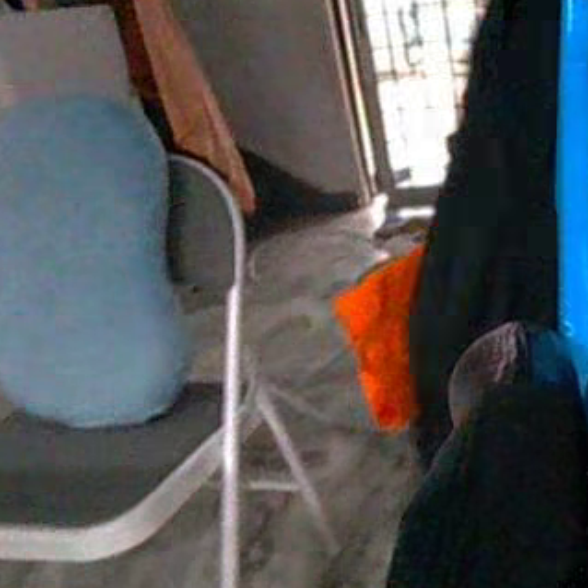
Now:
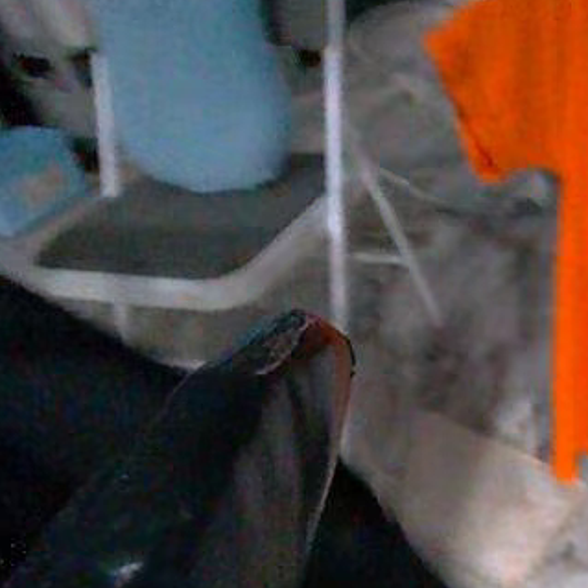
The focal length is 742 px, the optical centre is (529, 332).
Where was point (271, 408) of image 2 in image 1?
on the gripper
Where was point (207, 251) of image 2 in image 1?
[87, 495]
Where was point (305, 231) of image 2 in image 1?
[199, 466]
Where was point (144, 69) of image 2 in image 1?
[34, 307]
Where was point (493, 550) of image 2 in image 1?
out of view
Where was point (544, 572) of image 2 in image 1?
out of view
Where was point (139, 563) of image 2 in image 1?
on the gripper
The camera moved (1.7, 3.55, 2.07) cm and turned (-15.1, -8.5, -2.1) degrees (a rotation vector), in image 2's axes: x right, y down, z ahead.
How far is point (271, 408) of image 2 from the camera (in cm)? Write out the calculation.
Match in image 1: it moves with the camera, so can't triangulate
Estimated depth ≈ 7.5 cm
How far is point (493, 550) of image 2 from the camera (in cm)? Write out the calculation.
Match in image 1: out of view, so can't triangulate
Estimated depth ≈ 100.1 cm
